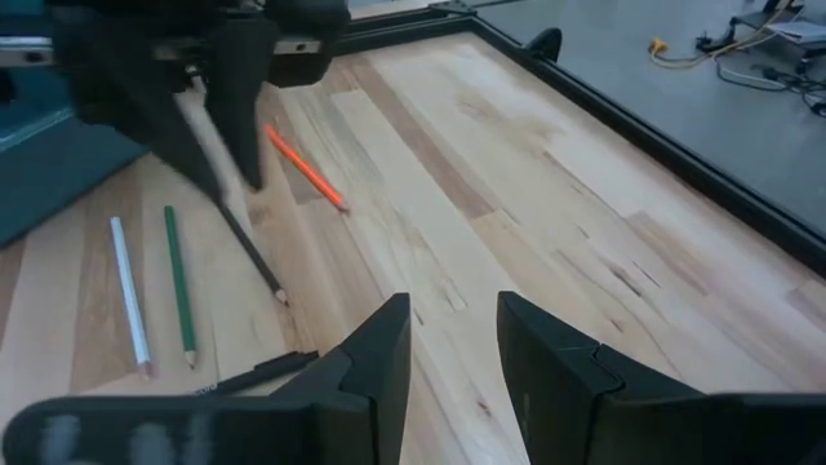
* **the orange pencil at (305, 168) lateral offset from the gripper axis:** Left by 0.12 m.
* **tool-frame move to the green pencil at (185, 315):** Left by 0.18 m / down by 0.11 m / forward by 0.16 m.
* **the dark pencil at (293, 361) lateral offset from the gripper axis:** Left by 0.09 m.
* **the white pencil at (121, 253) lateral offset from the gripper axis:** Left by 0.25 m.
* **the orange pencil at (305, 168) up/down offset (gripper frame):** Down by 0.03 m.
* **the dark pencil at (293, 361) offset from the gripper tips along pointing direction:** 0.13 m.
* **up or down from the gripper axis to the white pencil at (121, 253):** Down.
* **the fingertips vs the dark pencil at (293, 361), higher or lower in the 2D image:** Higher.
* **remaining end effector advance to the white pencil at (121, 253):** 0.22 m.
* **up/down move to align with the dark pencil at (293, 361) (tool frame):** Down by 0.12 m.
